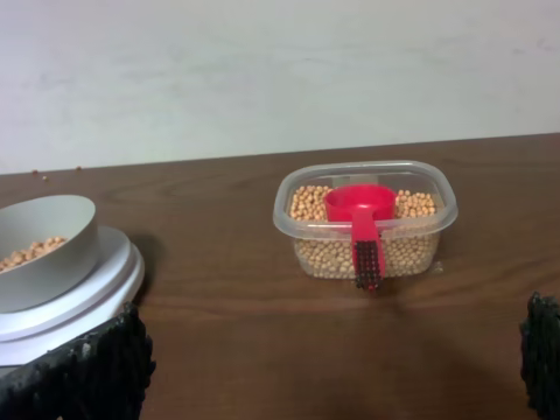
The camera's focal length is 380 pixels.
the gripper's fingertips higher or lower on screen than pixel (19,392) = higher
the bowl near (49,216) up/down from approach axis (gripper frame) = down: 84 mm
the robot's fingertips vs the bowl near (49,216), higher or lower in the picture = lower
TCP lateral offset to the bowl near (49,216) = left: 265 mm
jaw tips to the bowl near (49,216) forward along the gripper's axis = 246 mm
